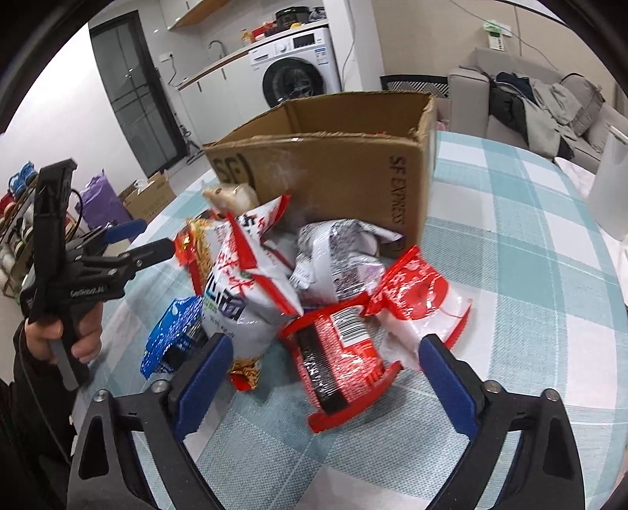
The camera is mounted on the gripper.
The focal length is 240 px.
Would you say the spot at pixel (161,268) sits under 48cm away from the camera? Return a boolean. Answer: true
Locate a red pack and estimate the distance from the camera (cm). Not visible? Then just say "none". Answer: (340,363), 11.8cm
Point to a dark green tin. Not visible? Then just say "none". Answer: none
